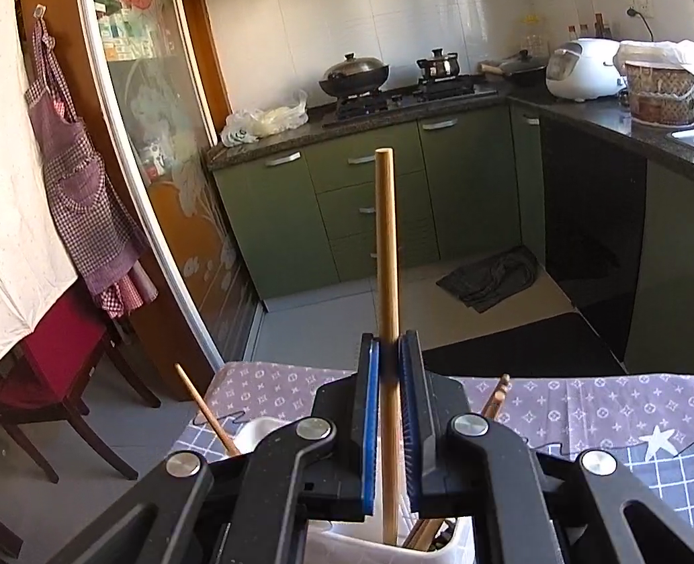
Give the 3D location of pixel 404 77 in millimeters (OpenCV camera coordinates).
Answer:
(286, -1050, 1936)

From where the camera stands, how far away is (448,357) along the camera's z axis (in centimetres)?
147.1

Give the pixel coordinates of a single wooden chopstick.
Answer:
(386, 275)

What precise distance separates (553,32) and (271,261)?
1821 mm

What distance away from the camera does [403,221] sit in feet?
5.869

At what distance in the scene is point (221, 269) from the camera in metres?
1.669

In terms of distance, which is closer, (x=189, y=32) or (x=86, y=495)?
(x=86, y=495)

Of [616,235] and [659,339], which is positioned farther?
[616,235]

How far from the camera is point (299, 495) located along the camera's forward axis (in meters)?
0.071

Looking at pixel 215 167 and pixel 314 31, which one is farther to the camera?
pixel 314 31

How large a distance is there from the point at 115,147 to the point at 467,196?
140.0 cm

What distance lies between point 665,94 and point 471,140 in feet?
3.048

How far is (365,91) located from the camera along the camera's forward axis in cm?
169.2

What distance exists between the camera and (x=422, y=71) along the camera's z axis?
1.697m

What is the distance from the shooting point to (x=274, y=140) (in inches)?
65.95

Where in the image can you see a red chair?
[50,363]

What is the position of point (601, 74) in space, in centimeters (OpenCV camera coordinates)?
(82.8, -66.9, 104.2)

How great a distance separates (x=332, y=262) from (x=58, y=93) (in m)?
1.350

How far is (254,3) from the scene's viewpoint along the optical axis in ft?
5.677
